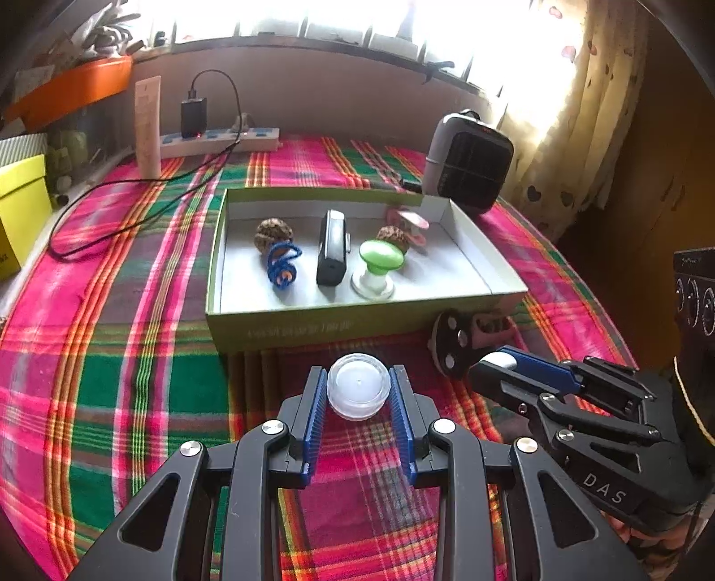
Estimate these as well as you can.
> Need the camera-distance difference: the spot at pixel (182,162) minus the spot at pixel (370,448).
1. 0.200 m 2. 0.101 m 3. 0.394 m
1.
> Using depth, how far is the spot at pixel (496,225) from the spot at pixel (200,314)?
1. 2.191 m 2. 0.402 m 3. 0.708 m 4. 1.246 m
2.
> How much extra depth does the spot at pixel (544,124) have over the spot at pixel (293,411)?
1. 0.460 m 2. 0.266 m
1.
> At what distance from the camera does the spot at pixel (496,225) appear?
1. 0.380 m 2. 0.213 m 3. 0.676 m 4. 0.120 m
1.
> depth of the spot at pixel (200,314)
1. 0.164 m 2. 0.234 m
1.
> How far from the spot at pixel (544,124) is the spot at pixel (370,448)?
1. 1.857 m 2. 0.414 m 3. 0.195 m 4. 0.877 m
4.
